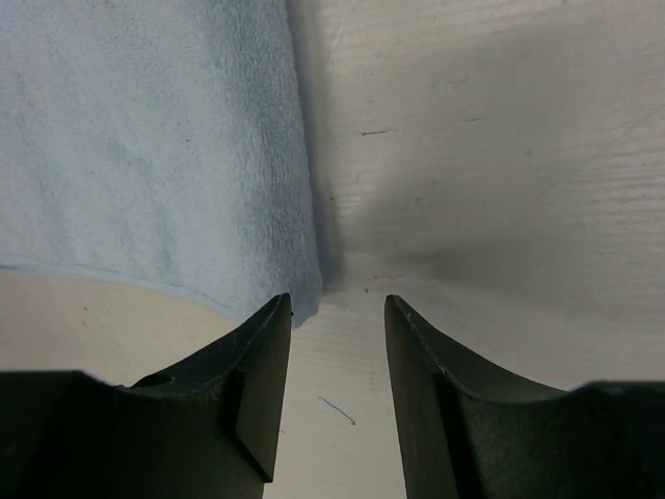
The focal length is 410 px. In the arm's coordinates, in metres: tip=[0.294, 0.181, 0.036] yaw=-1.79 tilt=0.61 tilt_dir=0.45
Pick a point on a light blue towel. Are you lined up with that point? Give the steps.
Light blue towel: at (153, 158)
Where the gripper would land if lowered straight down: (367, 270)
Offset right in the image ≈ -0.106 m
Offset up in the image ≈ 0.041 m
Image right, in the arm's axes = (cos(yaw), sin(yaw)) = (cos(-1.79), sin(-1.79)) = (-0.217, -0.976)
Image up, in the arm's axes = (-sin(yaw), cos(yaw)) = (0.976, -0.217)
Move = offset right · image right + offset up · image up = -0.106 · (-0.217, -0.976) + 0.041 · (0.976, -0.217) = (0.063, 0.095) m
Target = tip + move = (0.294, 0.181) + (0.063, 0.095) = (0.357, 0.276) m
Distance to move = √(0.063² + 0.095²) = 0.114 m
Lined up (within 0.02 m)? 0.114 ≥ 0.02, so no
